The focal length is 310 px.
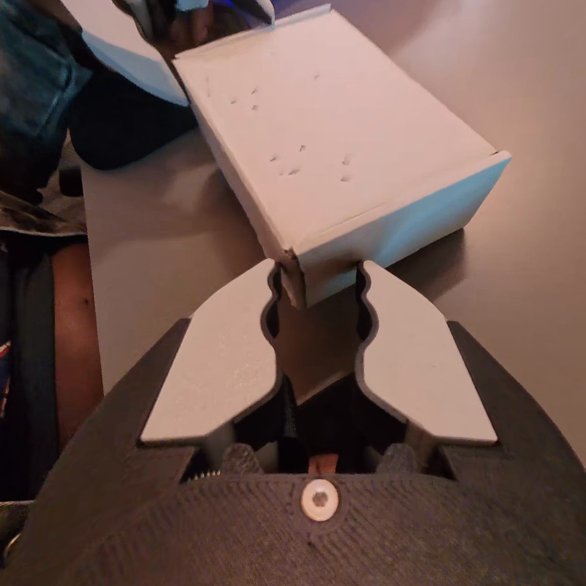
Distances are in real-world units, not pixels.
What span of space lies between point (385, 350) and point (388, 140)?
10.1cm

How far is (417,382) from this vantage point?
0.073 meters

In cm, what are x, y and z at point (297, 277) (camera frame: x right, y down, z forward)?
(0.3, -0.6, 13.0)

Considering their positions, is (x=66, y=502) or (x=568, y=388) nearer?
(x=66, y=502)

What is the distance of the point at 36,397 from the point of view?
222mm

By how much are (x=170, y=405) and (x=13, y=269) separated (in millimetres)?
259

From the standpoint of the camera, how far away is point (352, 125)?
0.142 m

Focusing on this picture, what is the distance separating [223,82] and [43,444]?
9.60 inches

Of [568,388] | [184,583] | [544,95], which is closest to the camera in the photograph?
[184,583]

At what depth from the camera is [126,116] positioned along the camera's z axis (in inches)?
10.59

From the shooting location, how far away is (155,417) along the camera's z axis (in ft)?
0.228

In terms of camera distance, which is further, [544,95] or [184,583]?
[544,95]

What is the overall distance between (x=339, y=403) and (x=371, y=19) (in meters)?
0.300

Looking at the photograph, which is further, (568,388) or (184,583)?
(568,388)

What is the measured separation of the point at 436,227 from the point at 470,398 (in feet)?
0.334

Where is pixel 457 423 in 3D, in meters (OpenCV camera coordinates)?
(0.035, 0.027, 0.063)

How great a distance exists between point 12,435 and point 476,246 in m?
0.301

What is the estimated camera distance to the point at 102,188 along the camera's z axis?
0.281 meters

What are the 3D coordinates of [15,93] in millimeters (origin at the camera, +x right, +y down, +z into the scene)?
(-215, -158, 264)

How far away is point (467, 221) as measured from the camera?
6.29 inches

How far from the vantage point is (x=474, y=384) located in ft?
0.233

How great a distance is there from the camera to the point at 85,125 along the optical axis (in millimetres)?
281

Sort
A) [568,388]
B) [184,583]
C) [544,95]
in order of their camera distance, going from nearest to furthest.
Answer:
1. [184,583]
2. [568,388]
3. [544,95]
